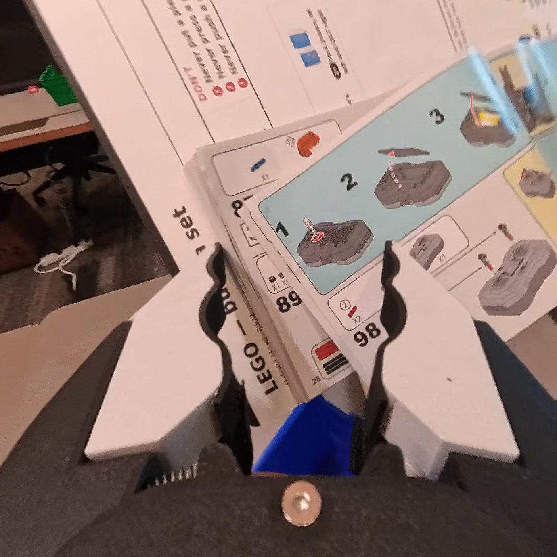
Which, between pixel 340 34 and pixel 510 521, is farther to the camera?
pixel 340 34

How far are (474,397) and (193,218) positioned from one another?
127mm

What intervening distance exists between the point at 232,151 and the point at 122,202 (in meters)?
2.32

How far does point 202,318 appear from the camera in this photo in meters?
0.09

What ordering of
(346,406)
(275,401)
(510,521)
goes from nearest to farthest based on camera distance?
(510,521) < (275,401) < (346,406)

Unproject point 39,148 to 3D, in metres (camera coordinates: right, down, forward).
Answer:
(-0.922, -0.505, 1.353)

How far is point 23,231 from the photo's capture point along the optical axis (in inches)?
71.14

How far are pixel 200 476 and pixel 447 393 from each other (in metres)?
0.05

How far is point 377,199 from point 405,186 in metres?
0.01

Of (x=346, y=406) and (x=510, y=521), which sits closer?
(x=510, y=521)

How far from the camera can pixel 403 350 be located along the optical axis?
0.256ft

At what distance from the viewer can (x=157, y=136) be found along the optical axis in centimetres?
14.8

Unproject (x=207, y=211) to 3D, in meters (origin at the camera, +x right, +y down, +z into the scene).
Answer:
(-0.031, -0.030, 0.150)

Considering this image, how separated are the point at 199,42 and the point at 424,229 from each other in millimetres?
136

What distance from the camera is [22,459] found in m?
0.06

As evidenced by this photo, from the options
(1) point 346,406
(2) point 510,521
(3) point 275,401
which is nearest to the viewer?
(2) point 510,521

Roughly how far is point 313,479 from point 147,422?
3.5cm

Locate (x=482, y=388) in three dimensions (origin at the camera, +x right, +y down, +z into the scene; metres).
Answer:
(0.045, 0.024, 0.067)

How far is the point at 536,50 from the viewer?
0.648ft

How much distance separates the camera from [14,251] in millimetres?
1789

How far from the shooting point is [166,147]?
5.85 inches

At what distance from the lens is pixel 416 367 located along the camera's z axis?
0.07 metres

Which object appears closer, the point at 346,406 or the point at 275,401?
the point at 275,401
